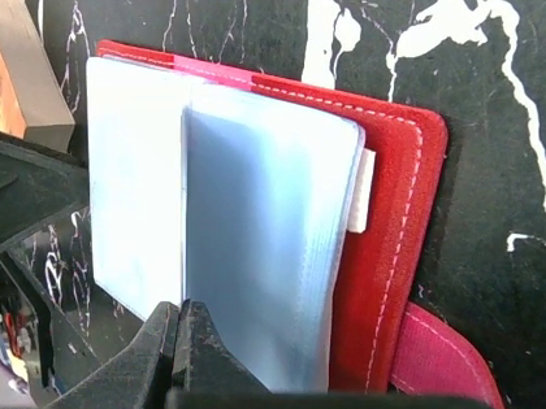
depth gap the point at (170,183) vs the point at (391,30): 0.048 meters
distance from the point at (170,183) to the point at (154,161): 0.011 meters
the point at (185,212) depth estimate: 0.167 meters
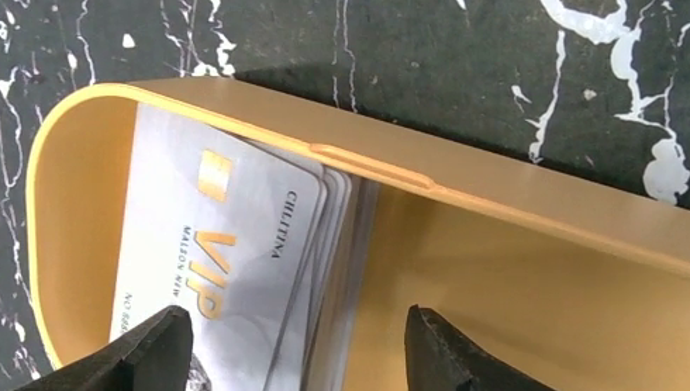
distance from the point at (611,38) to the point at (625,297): 0.056 meters
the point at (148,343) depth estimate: 0.113 meters
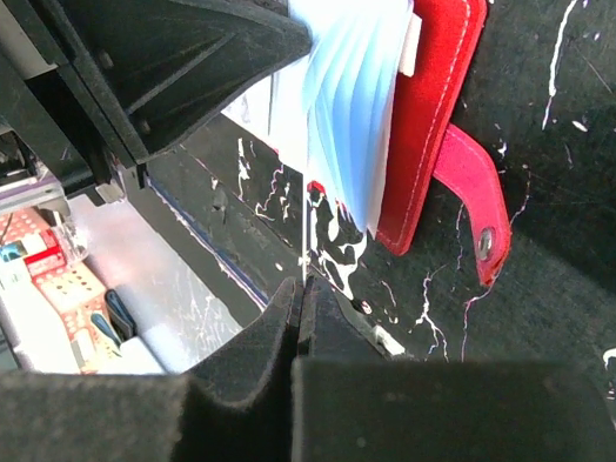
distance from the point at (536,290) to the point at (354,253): 0.094 meters
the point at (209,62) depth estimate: 0.184 meters
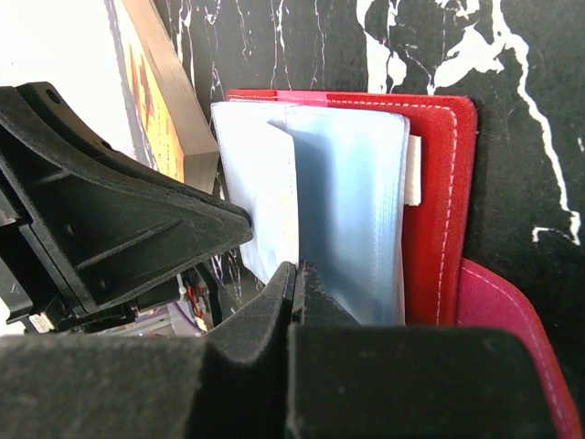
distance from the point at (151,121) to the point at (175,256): 0.195 meters
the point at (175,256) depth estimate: 0.193 meters
